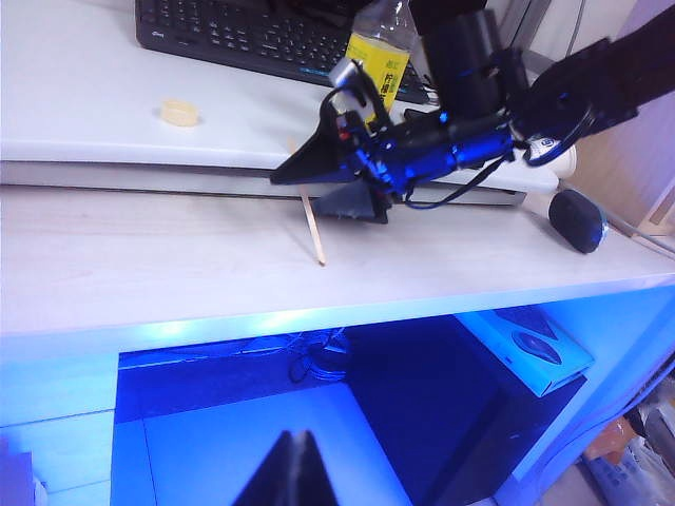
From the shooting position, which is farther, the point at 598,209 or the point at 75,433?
the point at 598,209

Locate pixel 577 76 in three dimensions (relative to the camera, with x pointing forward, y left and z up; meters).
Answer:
(0.329, -0.158, 0.122)

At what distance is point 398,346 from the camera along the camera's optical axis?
3.728 feet

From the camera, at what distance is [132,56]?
562 mm

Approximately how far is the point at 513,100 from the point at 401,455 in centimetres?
96.3

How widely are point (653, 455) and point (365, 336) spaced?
0.773m

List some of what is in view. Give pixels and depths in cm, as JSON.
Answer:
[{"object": "keyboard", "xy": [243, 32], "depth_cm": 68.4}, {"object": "dark mouse", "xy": [578, 219], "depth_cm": 63.1}, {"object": "yellow-labelled plastic bottle", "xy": [380, 63], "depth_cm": 49.3}, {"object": "stick", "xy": [312, 227], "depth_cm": 47.1}]

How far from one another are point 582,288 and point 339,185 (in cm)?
31.8

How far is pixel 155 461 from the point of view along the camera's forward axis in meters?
1.010

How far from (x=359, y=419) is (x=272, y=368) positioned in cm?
26.9

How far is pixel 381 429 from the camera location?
47.22 inches

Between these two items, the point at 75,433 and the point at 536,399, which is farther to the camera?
the point at 536,399

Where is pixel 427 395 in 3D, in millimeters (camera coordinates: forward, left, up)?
(1032, -175, -305)

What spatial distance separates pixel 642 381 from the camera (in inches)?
35.11

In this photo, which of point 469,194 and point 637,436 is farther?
point 637,436

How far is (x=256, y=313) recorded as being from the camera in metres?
0.360

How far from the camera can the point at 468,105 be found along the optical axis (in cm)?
37.0

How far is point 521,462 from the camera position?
1.109 metres
